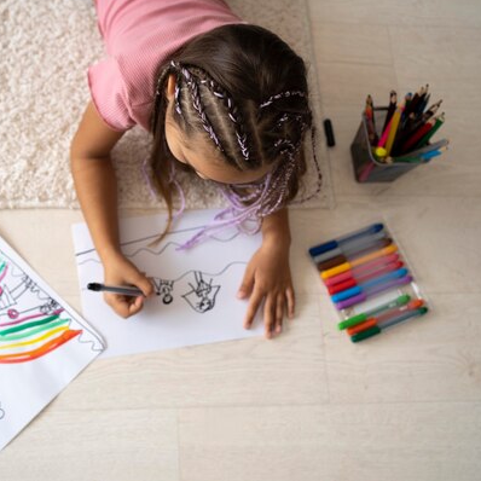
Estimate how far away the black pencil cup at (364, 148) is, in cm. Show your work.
Edge pixels: (362, 114), (415, 167)
Physical size across the line of sight ≈ 10.9 cm
Size in the image = √((415 - 362)² + (167 - 114)²) = 75 px
Focal length ≈ 490 px
Depth = focal length × physical size / size in the image = 490 × 10.9 / 75 = 71.2 cm
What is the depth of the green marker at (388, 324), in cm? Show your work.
Edge pixels: (350, 340), (427, 306)
Physical size across the line of sight ≈ 11.7 cm
Size in the image = √((427 - 350)² + (340 - 306)²) = 84 px
Depth = focal length × physical size / size in the image = 490 × 11.7 / 84 = 68.2 cm
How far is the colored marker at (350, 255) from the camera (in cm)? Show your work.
Edge pixels: (317, 268), (392, 239)
Physical size across the line of sight ≈ 11.5 cm
Size in the image = √((392 - 317)² + (268 - 239)²) = 80 px
Depth = focal length × physical size / size in the image = 490 × 11.5 / 80 = 70.4 cm
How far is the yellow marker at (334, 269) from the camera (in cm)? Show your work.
Edge pixels: (320, 276), (351, 264)
Physical size across the line of sight ≈ 4.7 cm
Size in the image = √((351 - 320)² + (276 - 264)²) = 33 px
Depth = focal length × physical size / size in the image = 490 × 4.7 / 33 = 69.8 cm
